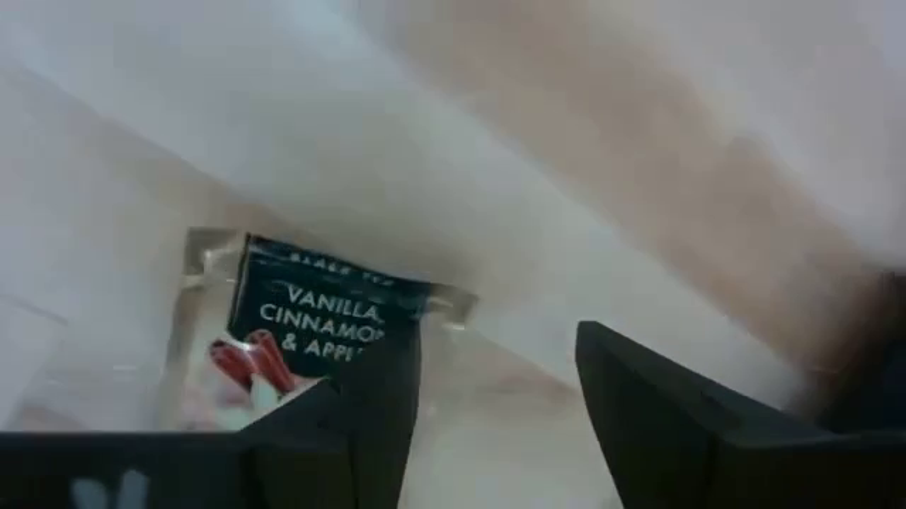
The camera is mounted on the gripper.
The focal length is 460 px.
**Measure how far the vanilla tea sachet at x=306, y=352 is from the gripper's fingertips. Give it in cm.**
4.7

